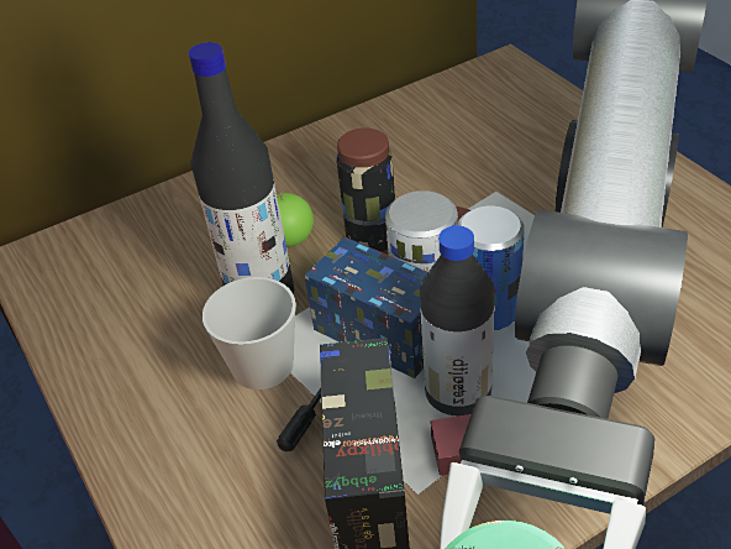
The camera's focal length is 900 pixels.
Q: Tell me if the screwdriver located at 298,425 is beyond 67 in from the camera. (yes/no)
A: No
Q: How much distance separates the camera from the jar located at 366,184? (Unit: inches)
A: Approximately 38.1 in
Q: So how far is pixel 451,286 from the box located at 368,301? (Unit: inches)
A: Approximately 5.2 in
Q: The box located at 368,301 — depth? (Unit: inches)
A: Approximately 34.2 in
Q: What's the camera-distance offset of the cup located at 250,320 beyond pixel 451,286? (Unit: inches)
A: Approximately 6.7 in
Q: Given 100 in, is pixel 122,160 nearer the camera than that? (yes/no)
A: Yes
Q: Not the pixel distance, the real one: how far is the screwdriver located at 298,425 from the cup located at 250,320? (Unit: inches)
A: Approximately 5.4 in
